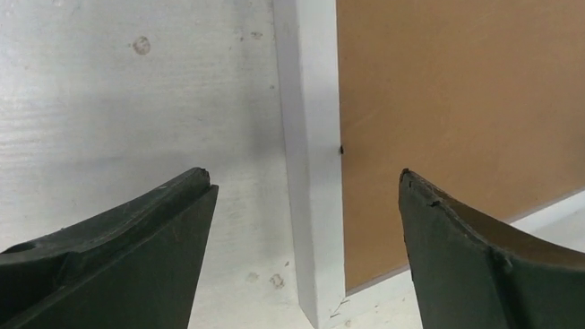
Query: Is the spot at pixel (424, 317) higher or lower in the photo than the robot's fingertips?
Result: lower
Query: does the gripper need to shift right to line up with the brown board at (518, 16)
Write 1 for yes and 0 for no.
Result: 1
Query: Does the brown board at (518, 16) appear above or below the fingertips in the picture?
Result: above
